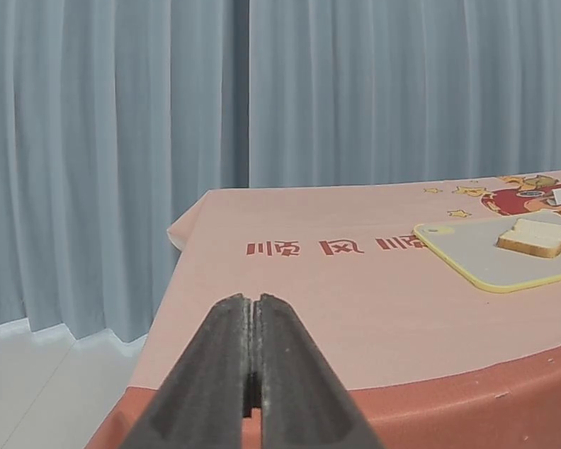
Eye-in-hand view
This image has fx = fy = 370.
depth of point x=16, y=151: 110 cm
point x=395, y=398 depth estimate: 23 cm
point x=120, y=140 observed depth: 115 cm
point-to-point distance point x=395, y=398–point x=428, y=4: 131 cm
